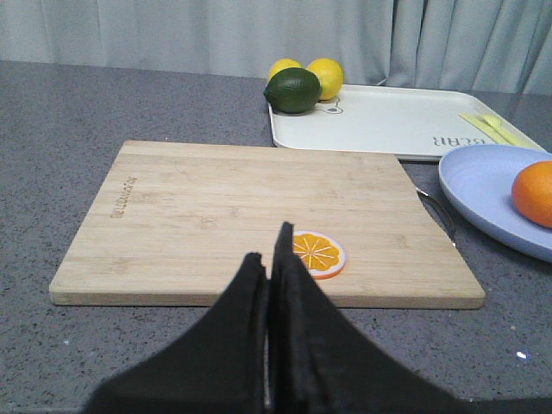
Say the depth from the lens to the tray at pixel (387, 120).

66.8 cm

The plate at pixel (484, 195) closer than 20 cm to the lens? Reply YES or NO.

NO

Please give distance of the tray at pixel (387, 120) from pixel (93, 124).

43.2 cm

